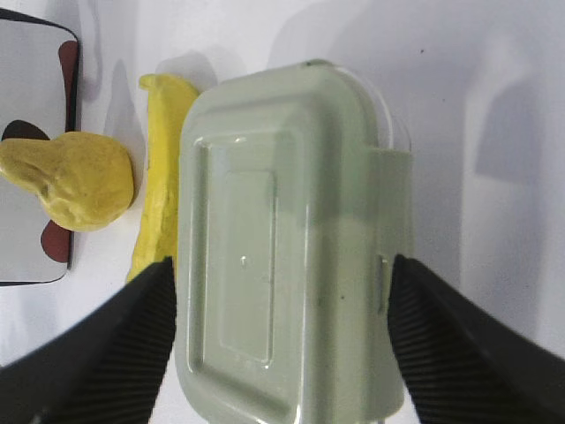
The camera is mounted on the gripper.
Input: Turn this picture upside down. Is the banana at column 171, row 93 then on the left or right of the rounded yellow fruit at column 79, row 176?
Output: left
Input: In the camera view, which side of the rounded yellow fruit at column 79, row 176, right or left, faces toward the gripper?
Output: right
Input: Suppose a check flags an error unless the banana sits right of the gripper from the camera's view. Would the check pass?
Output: no
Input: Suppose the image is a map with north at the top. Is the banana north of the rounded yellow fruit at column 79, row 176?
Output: yes
